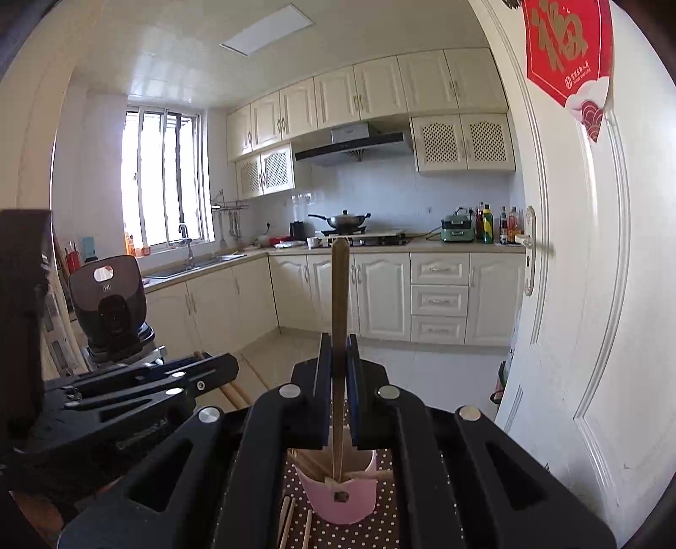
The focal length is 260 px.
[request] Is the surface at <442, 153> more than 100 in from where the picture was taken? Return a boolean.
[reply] False
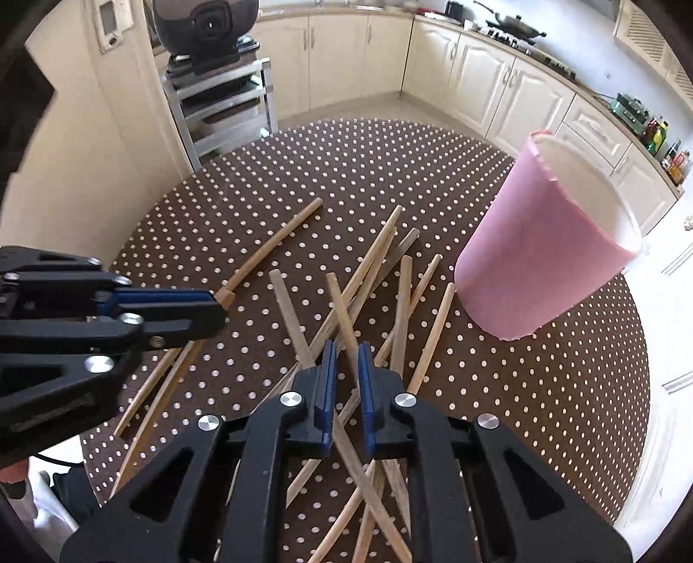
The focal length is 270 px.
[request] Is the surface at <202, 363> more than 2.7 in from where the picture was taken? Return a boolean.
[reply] True
